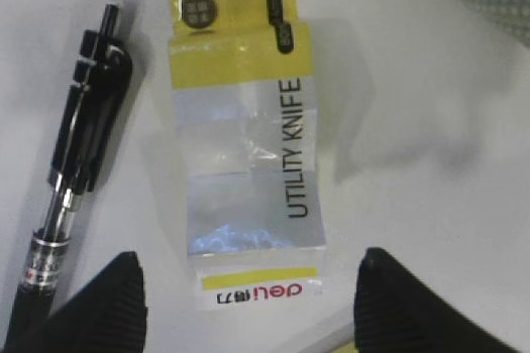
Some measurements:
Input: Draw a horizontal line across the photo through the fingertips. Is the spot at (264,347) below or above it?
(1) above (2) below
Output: 2
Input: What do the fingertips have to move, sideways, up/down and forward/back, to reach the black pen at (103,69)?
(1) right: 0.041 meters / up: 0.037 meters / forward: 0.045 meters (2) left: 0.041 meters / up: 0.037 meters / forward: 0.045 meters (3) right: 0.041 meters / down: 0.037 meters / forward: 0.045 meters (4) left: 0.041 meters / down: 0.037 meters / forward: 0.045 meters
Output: 2
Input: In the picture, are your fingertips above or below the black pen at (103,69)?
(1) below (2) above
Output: 1
